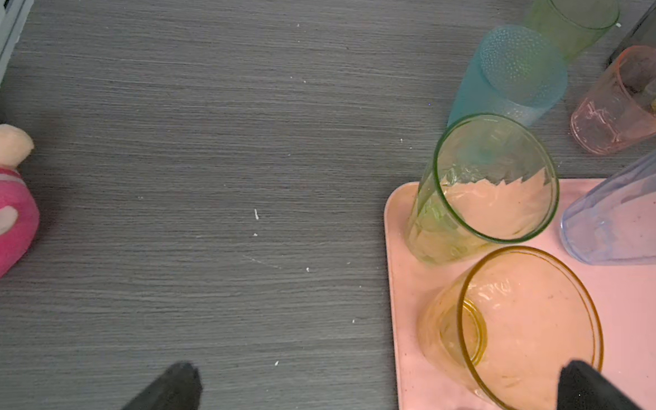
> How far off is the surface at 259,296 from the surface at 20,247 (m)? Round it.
Around 0.18m.
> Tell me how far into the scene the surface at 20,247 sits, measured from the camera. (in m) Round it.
Around 0.31m.
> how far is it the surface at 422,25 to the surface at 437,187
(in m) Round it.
Around 0.30m.
